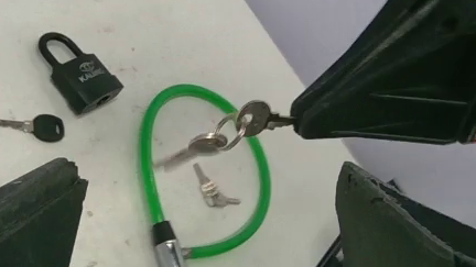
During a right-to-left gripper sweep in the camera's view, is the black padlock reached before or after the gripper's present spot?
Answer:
After.
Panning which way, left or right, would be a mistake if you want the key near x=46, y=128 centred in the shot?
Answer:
Right.
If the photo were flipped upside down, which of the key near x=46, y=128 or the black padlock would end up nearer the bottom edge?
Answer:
The black padlock.
